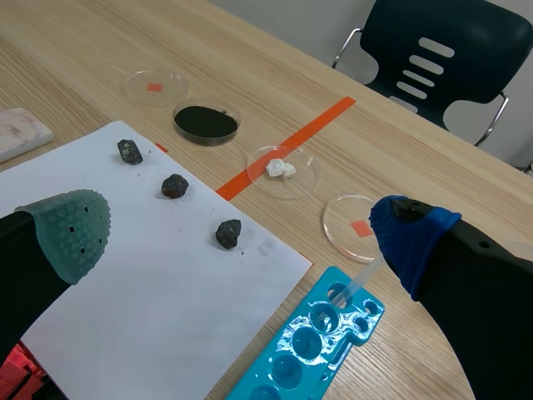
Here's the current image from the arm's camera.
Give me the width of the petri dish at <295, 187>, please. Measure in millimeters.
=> 92 millimeters
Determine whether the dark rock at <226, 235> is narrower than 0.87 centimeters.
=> nope
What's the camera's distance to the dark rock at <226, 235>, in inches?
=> 12.5 inches
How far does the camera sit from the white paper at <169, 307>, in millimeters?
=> 278 millimeters
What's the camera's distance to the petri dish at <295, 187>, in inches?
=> 15.7 inches
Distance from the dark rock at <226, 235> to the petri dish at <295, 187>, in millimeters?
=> 119 millimeters
